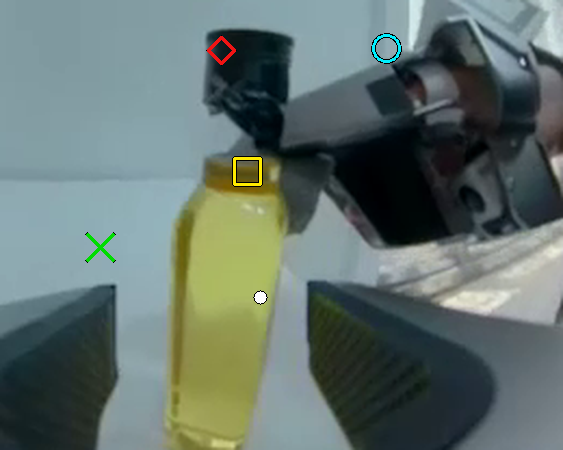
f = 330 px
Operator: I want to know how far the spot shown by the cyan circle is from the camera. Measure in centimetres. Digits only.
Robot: 67.4
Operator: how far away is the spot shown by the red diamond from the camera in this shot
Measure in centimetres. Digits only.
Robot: 9.2
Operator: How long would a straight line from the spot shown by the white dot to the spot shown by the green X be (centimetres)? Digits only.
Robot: 28.2
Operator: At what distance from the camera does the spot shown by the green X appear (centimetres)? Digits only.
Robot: 33.2
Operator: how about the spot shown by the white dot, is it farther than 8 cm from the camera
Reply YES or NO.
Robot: YES
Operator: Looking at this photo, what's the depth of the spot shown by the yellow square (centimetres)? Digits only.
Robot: 11.2
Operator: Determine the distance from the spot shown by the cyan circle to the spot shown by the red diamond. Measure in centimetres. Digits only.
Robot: 72.2
